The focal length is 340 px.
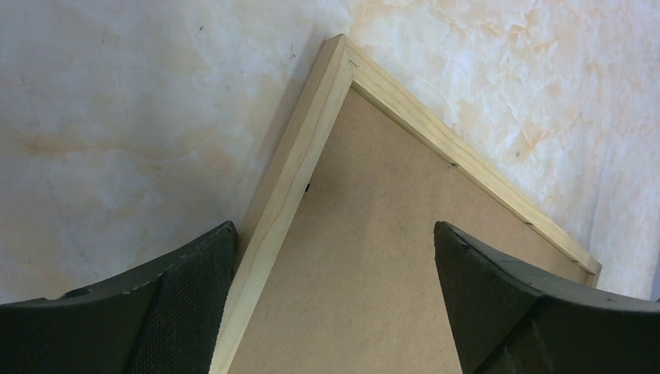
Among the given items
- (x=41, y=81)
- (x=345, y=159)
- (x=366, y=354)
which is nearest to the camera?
(x=41, y=81)

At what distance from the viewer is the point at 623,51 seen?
0.387 metres

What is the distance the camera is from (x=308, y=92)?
16.0 centimetres

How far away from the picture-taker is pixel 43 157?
0.113 metres

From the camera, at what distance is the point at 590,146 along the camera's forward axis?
0.368 m

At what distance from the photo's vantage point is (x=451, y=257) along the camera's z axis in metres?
0.125

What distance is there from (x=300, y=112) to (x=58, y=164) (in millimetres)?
94

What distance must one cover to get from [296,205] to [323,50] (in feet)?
0.256

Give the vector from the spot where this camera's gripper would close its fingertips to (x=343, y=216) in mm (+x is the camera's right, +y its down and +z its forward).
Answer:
(4, -3, 31)

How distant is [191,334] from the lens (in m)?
0.101

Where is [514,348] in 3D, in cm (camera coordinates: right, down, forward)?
(4.4, 4.0, 8.2)

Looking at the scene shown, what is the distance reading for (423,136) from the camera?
199mm

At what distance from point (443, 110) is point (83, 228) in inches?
8.05

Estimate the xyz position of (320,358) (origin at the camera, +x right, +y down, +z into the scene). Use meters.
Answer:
(-0.008, 0.094, 0.185)

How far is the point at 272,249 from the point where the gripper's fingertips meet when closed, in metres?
0.030

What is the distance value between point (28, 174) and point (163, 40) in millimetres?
66

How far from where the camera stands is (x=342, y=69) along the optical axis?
162 mm

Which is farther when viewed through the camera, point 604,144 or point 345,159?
point 604,144

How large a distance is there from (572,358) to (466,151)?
0.579 feet

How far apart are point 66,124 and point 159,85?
3.4cm

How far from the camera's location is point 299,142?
15.5 centimetres

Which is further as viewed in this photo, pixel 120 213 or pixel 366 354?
pixel 366 354

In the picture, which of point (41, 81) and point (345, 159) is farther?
point (345, 159)

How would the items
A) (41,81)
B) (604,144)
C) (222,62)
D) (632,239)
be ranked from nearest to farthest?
(41,81) < (222,62) < (604,144) < (632,239)

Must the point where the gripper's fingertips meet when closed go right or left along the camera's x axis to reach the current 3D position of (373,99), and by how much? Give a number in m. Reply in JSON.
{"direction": "right", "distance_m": 0.020}

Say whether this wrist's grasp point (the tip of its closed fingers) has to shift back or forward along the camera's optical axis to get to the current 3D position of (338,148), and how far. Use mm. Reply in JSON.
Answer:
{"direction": "forward", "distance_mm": 24}

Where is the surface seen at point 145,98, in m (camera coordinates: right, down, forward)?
(-0.073, -0.034, 0.128)
